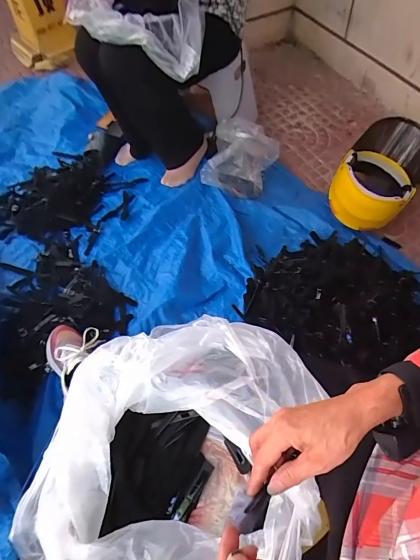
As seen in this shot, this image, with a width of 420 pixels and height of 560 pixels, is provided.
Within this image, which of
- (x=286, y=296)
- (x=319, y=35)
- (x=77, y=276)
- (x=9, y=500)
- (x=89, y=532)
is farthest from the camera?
(x=319, y=35)

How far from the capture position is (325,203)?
1114 millimetres

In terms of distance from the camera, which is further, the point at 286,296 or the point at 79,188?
the point at 79,188

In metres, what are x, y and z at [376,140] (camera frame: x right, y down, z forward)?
(0.517, -0.427, 1.122)

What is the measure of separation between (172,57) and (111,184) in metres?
0.459

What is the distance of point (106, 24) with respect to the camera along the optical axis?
0.870 metres

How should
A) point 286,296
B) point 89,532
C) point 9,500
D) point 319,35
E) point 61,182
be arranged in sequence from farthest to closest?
point 319,35
point 61,182
point 286,296
point 9,500
point 89,532

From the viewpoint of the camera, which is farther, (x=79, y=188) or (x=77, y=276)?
(x=79, y=188)

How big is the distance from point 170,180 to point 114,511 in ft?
3.290

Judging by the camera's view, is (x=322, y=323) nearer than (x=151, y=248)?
Yes

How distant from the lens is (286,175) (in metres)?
1.228

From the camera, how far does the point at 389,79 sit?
1356 mm

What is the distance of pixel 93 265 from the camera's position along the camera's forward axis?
3.451 ft

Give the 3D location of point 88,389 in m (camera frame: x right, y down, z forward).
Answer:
(-0.161, 0.147, 0.474)

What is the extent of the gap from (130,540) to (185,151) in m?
1.105

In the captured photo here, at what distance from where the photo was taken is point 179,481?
1.587 feet

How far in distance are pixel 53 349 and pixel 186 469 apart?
460 millimetres

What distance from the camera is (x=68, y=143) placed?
1.342 m

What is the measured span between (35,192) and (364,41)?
4.092 feet

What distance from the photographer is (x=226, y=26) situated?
1019 mm

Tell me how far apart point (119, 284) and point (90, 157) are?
1.612 feet

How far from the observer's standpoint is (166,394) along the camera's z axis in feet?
1.484

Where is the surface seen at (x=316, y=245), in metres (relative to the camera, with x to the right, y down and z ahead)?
(0.311, -0.098, 1.033)
